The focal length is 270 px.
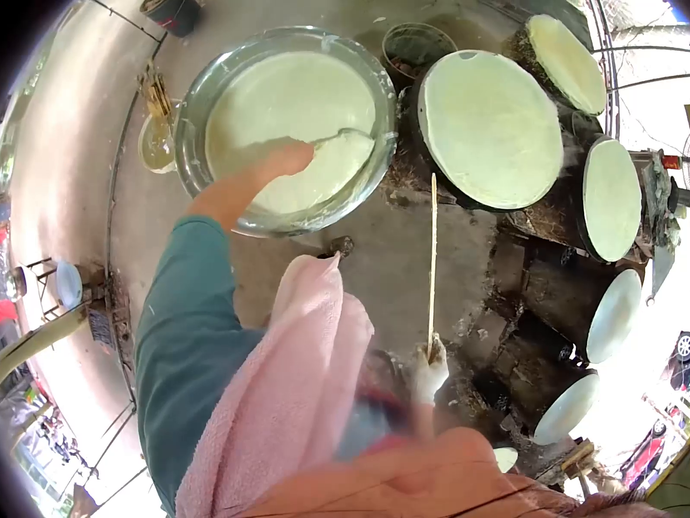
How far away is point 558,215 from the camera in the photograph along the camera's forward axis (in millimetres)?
616

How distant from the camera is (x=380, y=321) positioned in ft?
4.632

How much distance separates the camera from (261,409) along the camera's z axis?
0.155 meters

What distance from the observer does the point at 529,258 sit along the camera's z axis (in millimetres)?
982

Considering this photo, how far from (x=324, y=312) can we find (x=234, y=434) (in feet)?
0.551

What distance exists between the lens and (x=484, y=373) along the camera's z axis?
108.7 centimetres

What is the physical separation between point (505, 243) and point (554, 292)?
596 millimetres

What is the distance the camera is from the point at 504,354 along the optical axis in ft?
3.334

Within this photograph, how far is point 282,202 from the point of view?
0.665 meters

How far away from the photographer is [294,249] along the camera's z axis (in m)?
1.289

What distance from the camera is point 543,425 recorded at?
66.0 cm

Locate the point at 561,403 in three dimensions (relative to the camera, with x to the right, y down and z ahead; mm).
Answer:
(803, 539, 635)

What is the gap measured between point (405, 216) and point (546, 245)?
67.9 cm

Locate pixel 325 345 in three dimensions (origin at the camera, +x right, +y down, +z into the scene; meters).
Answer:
(-0.019, 0.081, 0.241)

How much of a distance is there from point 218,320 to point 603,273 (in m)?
0.983

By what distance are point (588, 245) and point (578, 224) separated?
81 millimetres

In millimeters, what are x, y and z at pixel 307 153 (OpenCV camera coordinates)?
(-80, -220, 521)
